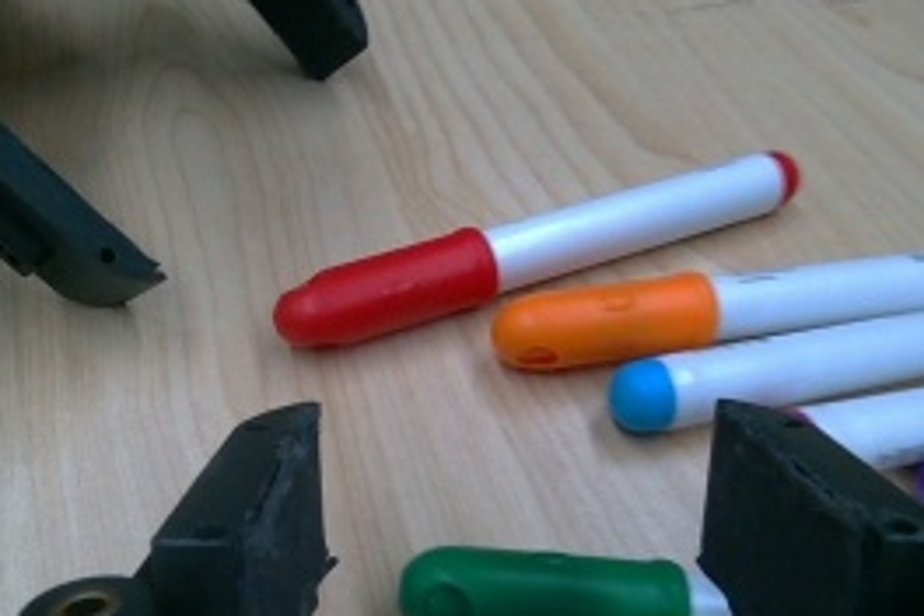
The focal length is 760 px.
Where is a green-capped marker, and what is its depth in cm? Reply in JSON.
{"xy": [484, 596], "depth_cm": 12.4}
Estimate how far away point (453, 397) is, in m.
0.161
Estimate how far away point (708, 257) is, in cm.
18.9
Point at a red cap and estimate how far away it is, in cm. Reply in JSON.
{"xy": [397, 288], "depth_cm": 15.6}
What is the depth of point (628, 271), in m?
0.184
